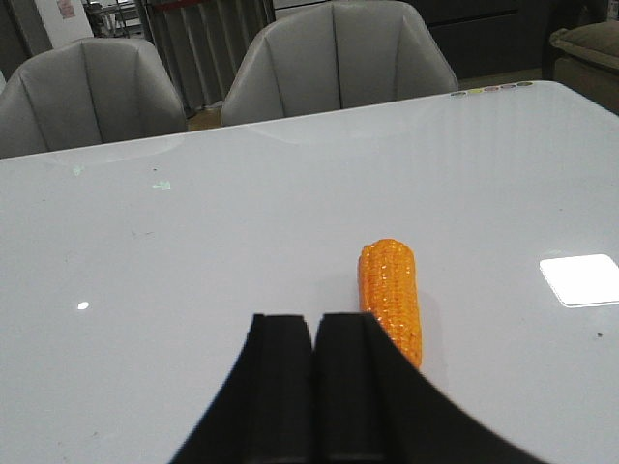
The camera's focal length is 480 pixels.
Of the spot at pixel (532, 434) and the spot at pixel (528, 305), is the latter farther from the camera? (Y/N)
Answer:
Y.
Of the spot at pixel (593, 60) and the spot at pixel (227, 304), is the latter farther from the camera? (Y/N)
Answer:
N.
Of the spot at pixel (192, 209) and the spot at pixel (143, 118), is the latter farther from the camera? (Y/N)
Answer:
Y.
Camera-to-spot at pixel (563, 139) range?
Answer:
Approximately 61.2 cm.
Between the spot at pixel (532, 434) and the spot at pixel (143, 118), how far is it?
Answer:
Approximately 109.5 cm.
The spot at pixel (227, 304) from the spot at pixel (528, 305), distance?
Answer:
Approximately 24.3 cm.
